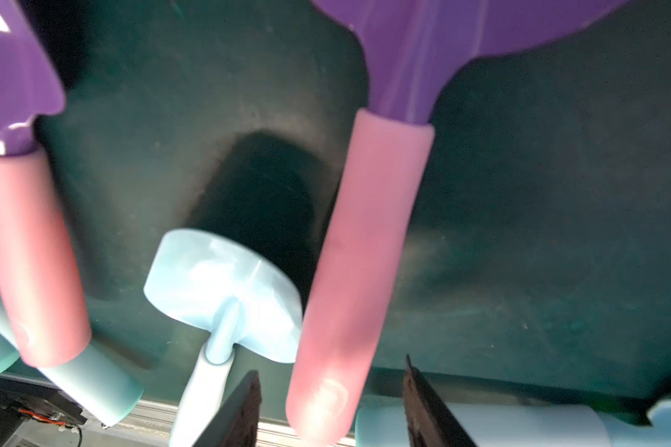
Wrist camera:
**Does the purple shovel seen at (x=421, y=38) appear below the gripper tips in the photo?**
no

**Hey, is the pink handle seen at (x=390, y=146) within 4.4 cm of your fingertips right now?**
no

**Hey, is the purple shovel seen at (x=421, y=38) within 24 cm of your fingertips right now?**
yes

